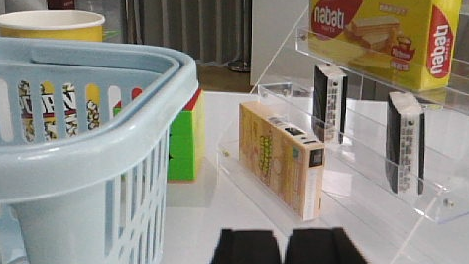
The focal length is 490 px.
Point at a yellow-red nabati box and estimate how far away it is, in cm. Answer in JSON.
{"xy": [386, 27], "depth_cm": 47.9}
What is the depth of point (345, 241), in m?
0.108
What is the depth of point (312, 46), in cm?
59.7
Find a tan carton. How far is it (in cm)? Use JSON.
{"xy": [283, 160], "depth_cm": 51.4}
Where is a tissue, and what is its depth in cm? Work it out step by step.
Pixel: (406, 144)
Endpoints: (404, 192), (406, 93)
Apparent size = √((406 - 404)² + (192 - 93)²) = 99 px
Real size ≈ 8.4 cm
Distance = focal length · real size / apparent size = 490 · 8.4 / 99 = 41.6 cm
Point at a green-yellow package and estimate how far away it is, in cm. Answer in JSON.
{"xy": [185, 140], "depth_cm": 56.3}
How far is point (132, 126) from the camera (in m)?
0.236
